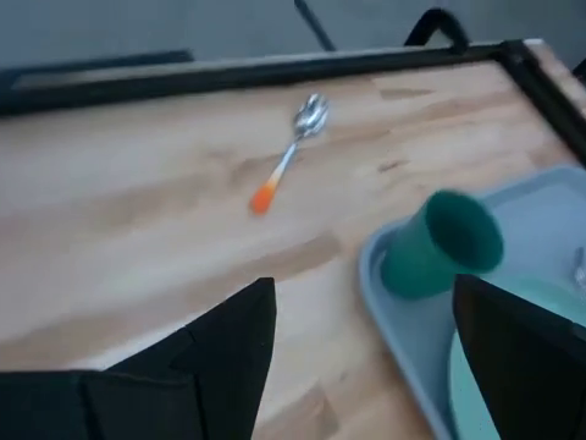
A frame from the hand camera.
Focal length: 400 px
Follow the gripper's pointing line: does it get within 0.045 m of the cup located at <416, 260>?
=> no
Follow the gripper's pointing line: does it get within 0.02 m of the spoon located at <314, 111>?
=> no
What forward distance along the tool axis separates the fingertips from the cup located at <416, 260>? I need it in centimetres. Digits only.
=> 20.1
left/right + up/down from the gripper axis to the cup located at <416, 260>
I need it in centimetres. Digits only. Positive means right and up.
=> 6.3, -8.5
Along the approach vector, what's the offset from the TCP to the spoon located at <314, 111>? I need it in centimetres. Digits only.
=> 37.3
